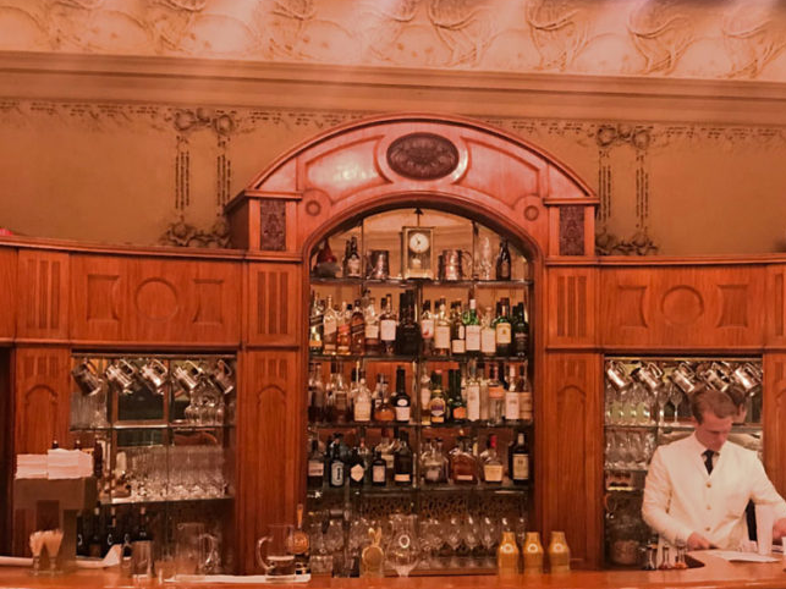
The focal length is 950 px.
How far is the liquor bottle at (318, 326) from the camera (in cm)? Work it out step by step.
Edges: (315, 291), (313, 353)
Real size ≈ 35.3 cm
Apparent size = √((315 − 313)² + (353 − 291)²) = 62 px
Distance = focal length × real size / apparent size = 950 × 35.3 / 62 = 540.9 cm
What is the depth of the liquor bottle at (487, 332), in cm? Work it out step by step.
Edges: (488, 309), (487, 356)
Real size ≈ 27.6 cm
Apparent size = √((488 − 487)² + (356 − 309)²) = 47 px
Distance = focal length × real size / apparent size = 950 × 27.6 / 47 = 557.9 cm
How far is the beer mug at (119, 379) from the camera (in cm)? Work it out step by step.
Edges: (121, 360), (121, 393)
Real size ≈ 18.1 cm
Apparent size = 393 − 360 = 33 px
Distance = focal length × real size / apparent size = 950 × 18.1 / 33 = 521.1 cm
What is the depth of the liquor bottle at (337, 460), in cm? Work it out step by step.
Edges: (336, 433), (336, 488)
Real size ≈ 31.1 cm
Apparent size = 488 − 433 = 55 px
Distance = focal length × real size / apparent size = 950 × 31.1 / 55 = 537.2 cm
